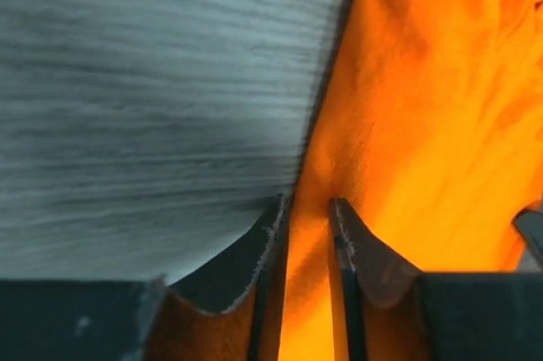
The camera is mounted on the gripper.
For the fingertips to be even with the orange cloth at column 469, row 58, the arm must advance 5 cm.
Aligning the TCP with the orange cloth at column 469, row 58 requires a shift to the right.
